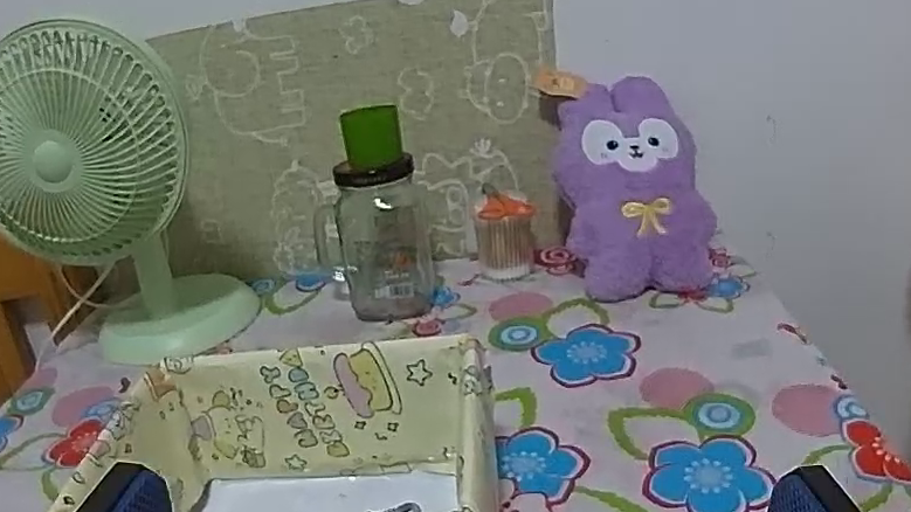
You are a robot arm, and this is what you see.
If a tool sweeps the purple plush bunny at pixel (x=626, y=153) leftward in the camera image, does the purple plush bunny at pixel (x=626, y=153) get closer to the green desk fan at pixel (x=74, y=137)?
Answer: yes
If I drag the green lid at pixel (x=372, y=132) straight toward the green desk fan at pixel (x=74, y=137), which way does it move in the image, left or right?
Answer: left
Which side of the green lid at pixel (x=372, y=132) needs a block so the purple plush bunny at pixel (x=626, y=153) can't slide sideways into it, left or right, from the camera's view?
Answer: right
